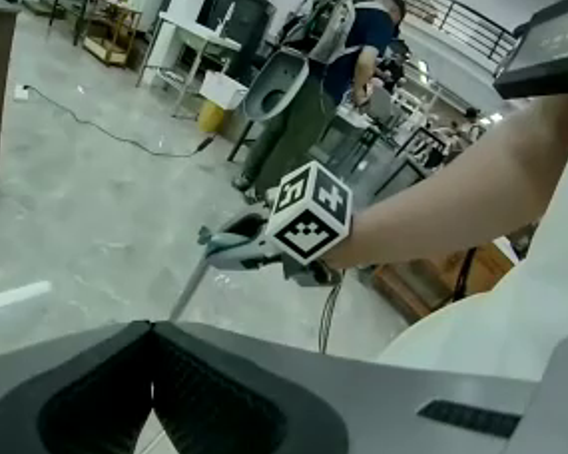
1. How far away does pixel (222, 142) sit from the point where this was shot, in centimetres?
250.7 centimetres
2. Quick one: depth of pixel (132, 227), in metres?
1.215 metres
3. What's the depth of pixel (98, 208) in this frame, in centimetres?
115.7 centimetres
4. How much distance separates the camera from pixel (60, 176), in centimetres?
112.0 centimetres
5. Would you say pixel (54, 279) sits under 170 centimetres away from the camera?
yes
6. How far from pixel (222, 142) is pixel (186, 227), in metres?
1.288 metres
